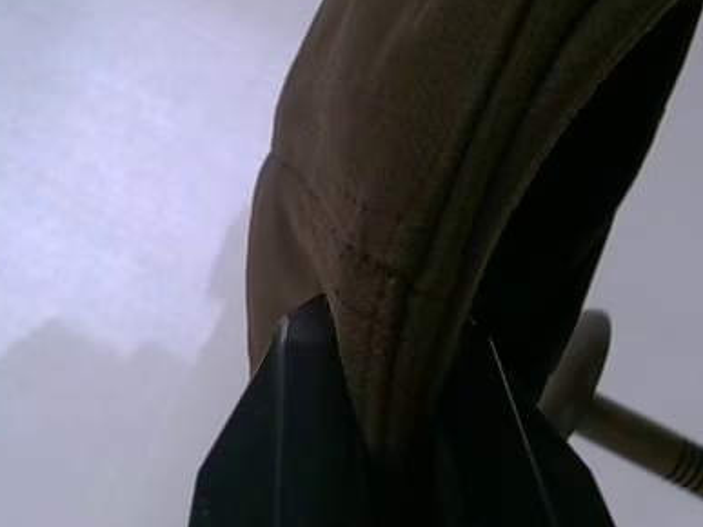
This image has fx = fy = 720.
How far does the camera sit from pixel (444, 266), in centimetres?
6.9 centimetres

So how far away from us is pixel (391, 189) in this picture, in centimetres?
7.0 centimetres

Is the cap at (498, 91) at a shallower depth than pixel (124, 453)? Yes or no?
yes

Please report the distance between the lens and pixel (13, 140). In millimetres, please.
496 millimetres

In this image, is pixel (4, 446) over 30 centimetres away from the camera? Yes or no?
yes

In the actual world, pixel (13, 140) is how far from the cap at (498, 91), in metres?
0.504 metres

